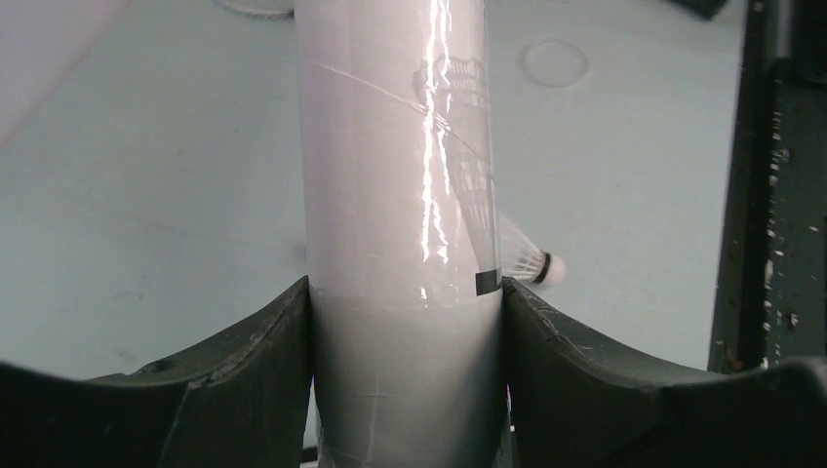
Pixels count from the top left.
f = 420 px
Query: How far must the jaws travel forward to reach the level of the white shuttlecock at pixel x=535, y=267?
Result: 10.4 centimeters from the fingertips.
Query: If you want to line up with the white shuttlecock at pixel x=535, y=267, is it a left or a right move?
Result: The answer is right.
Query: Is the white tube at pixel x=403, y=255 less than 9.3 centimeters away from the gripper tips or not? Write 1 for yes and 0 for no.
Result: 1
